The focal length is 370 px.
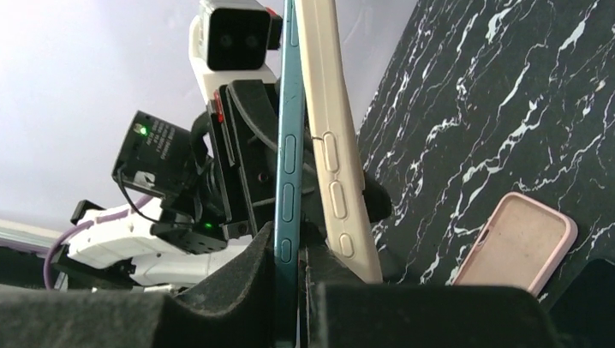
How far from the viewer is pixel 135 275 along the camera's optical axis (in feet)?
1.664

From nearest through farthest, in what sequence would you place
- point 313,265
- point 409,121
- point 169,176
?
point 313,265, point 169,176, point 409,121

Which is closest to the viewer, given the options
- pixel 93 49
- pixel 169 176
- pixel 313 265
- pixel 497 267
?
pixel 313 265

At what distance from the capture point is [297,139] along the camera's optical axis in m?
0.117

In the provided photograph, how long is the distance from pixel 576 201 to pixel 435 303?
332mm

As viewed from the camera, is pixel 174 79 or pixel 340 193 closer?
pixel 340 193

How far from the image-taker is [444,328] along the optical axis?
3.1 cm

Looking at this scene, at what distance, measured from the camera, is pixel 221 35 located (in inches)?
9.45

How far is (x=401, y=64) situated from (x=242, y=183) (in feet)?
1.711

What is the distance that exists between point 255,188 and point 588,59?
1.036ft

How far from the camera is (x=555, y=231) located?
0.298 metres

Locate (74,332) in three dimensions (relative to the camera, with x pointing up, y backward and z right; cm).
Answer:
(-1.3, -3.1, -2.0)

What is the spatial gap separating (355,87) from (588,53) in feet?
1.487

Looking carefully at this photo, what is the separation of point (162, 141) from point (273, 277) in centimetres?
21.0

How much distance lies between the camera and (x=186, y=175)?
288 millimetres

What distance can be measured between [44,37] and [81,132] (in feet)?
0.548

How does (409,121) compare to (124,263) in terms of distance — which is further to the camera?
(409,121)

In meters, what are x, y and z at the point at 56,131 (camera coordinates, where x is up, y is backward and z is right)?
(0.078, -0.686, -0.465)

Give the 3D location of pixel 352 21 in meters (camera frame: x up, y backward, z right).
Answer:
(0.286, -0.705, 0.084)

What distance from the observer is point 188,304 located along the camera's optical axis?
0.063 metres

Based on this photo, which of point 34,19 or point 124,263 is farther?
point 34,19

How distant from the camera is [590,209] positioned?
0.924 ft

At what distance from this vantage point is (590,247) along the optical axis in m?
0.273
